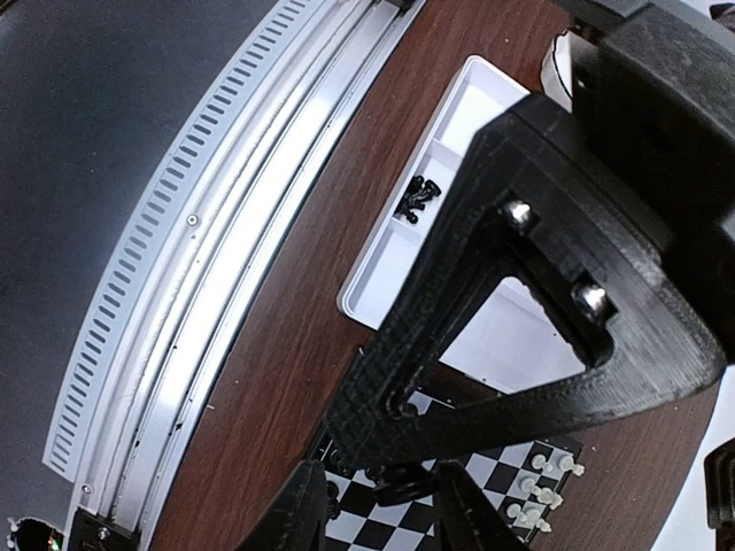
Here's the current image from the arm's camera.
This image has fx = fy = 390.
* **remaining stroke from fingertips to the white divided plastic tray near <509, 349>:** 23.3 centimetres.
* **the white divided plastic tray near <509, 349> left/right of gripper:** Right.
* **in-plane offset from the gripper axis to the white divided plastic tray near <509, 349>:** Right: 12.8 centimetres, down: 12.2 centimetres.
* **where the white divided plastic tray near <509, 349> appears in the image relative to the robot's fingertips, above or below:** Above.
